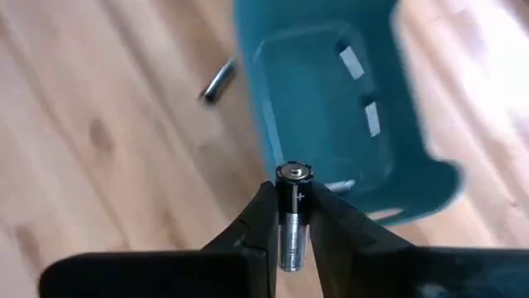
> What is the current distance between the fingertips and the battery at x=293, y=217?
Something like 0.6 inches.
